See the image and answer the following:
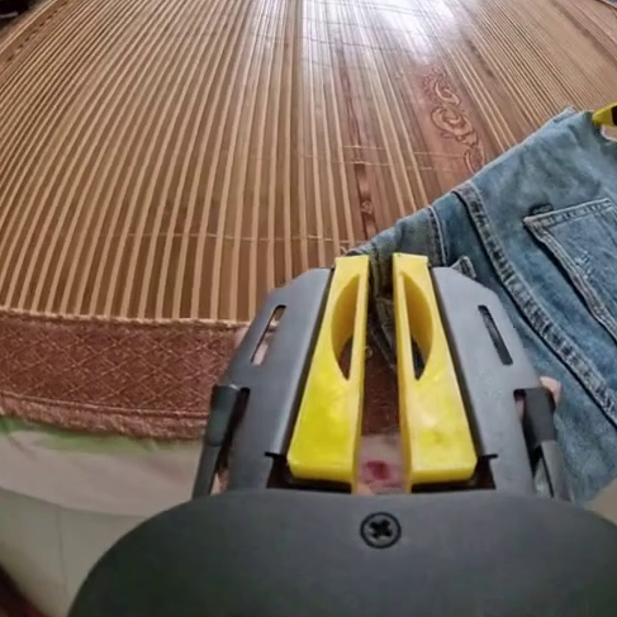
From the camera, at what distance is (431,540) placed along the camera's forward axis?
49 mm

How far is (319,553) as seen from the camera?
5.1 centimetres

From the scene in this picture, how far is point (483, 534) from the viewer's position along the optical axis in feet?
0.156

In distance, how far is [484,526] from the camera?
4.8cm

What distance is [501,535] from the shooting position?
0.047 metres

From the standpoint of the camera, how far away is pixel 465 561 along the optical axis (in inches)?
1.78
